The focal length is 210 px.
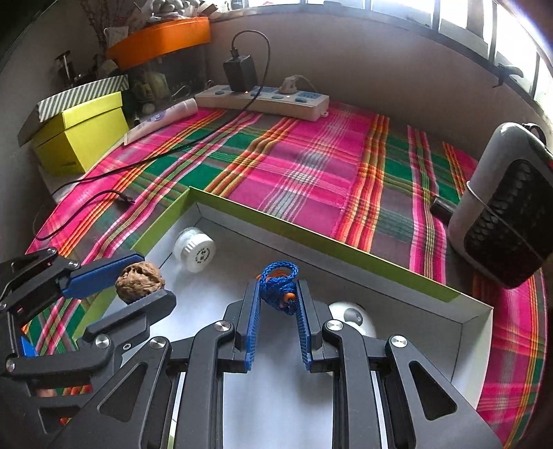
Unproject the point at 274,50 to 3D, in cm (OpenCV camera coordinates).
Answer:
(0.0, -40.1, 34.5)

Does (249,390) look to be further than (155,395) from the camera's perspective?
Yes

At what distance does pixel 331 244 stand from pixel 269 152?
0.501ft

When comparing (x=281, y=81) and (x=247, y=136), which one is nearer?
(x=247, y=136)

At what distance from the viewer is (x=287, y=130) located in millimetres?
266

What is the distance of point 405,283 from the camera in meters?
0.109

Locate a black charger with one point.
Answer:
[241,74]

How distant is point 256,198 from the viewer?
0.617ft

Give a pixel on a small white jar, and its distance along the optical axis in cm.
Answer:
[195,246], 12.8 cm

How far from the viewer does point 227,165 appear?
0.221 meters

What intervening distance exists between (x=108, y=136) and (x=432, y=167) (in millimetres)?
551

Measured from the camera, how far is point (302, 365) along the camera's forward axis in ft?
0.350

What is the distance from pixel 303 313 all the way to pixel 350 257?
49mm

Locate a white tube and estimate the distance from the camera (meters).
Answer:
(162, 119), 0.295 meters

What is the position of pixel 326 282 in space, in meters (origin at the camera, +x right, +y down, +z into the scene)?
(0.035, 0.034, 0.138)

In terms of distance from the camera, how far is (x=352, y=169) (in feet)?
0.700

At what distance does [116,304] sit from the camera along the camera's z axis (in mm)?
113

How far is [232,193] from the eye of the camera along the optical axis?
0.632 feet

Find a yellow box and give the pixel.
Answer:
(80, 133)

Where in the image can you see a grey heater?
(508, 207)

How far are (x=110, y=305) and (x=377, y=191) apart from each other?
0.249 meters

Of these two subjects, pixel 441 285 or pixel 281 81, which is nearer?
pixel 441 285
